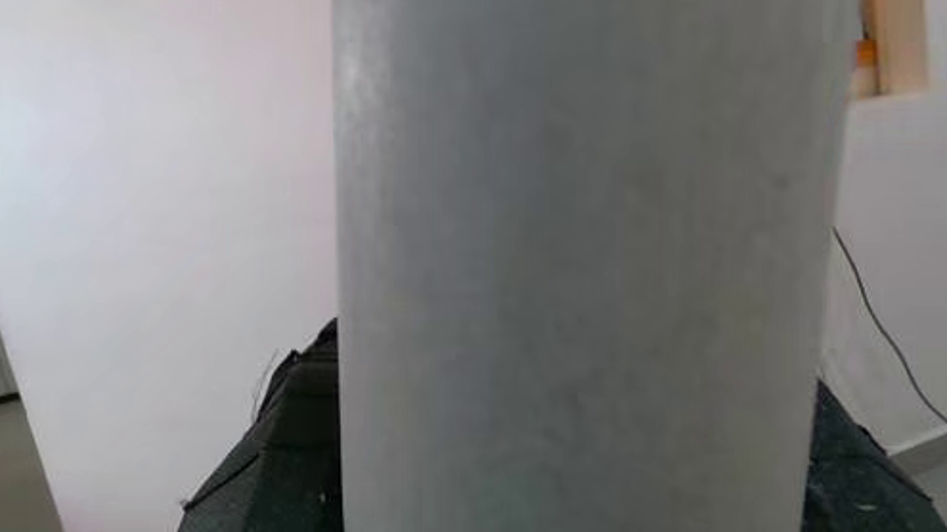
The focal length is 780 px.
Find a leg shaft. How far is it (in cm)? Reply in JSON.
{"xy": [588, 240], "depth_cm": 5.2}
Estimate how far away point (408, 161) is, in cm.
5.4
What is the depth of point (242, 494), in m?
0.066
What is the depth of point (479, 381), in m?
0.053
